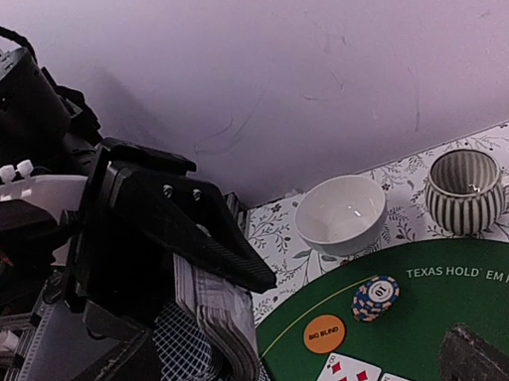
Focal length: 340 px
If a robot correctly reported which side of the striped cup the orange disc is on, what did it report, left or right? Left
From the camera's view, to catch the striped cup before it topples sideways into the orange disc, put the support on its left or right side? Left
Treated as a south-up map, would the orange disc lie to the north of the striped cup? Yes
